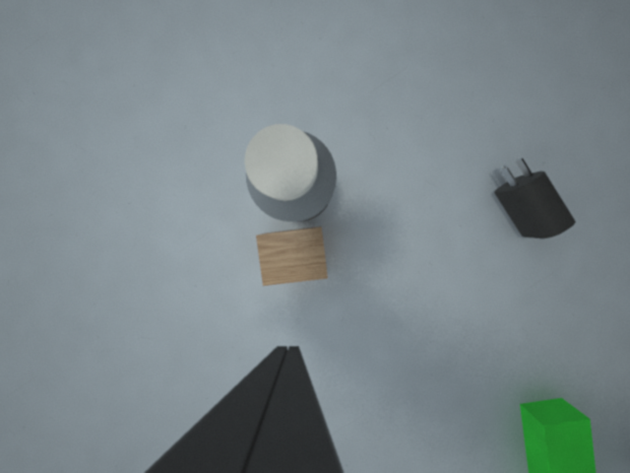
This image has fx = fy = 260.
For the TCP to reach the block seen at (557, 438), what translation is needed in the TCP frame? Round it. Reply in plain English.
Seen from the gripper's frame, the fingertips reach the block seen at (557, 438) by moving 0.21 meters right, 0.12 meters down and 0.10 meters forward.
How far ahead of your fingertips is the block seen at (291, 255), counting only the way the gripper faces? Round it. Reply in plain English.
The gripper's remaining advance to be level with the block seen at (291, 255) is 0.09 meters.
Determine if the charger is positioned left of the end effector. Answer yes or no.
No
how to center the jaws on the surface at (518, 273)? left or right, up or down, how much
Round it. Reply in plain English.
Relative to where the gripper currently aims, the surface at (518, 273) lies 0.19 meters right and 0.01 meters up.
